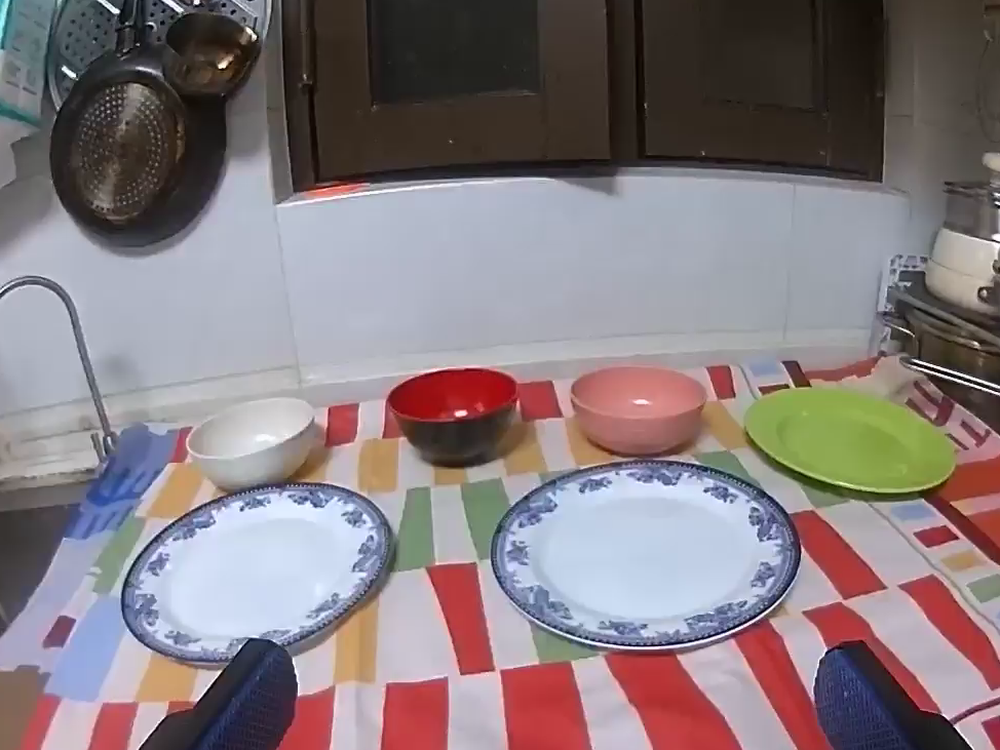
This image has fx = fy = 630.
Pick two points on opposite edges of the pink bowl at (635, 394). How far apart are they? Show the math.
True size ≈ 11.4 cm
Edge pixels: (573, 410), (702, 410)
Apparent size = 702 − 573 = 129 px
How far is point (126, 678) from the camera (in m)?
0.330
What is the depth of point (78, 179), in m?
0.480
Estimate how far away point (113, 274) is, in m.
0.574
